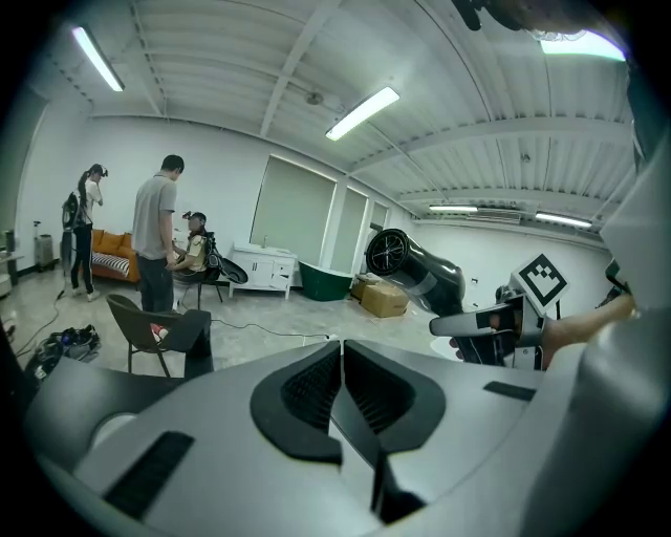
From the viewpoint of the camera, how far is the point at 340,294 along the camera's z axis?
3.242 meters

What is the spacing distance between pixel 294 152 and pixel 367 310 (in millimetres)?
3458

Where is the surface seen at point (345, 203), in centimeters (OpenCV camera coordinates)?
(16.4, -146.4, 355.0)

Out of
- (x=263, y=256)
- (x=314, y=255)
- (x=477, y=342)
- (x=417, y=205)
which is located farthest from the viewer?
(x=417, y=205)

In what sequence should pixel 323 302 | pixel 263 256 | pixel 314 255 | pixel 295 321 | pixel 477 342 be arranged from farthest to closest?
pixel 314 255 → pixel 323 302 → pixel 263 256 → pixel 295 321 → pixel 477 342

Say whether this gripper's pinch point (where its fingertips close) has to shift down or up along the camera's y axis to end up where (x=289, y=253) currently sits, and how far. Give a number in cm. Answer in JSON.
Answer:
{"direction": "up", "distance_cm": 30.0}

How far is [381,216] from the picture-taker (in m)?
4.345

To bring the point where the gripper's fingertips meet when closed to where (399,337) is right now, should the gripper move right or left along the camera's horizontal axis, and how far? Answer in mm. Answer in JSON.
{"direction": "right", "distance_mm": 918}

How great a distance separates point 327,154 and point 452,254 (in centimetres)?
419.3

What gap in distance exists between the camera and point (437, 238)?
4.397 m

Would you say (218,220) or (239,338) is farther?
(218,220)

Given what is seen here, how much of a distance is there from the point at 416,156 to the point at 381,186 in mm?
1441

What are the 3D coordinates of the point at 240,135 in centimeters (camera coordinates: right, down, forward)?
(-171.6, -229.6, 203.4)

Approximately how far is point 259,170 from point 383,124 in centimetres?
217.8

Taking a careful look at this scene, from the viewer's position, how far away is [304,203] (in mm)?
3064

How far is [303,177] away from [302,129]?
3.168 feet

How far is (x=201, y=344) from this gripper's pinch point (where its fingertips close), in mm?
220

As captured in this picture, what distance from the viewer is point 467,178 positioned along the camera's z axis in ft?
7.405

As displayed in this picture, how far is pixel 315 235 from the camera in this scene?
3347 mm

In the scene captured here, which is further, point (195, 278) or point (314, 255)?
point (314, 255)

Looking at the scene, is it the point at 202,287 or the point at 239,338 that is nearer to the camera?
the point at 239,338

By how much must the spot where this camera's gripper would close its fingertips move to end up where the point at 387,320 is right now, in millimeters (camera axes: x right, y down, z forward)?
(875, 925, 2592)

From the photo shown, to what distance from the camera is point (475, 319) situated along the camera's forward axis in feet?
0.495

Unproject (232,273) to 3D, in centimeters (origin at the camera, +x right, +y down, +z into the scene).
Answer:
(-137.9, 8.9, 182.7)

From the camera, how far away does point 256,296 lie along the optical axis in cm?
241.8

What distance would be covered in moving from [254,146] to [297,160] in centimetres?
86.8

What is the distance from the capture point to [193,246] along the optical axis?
1323 millimetres
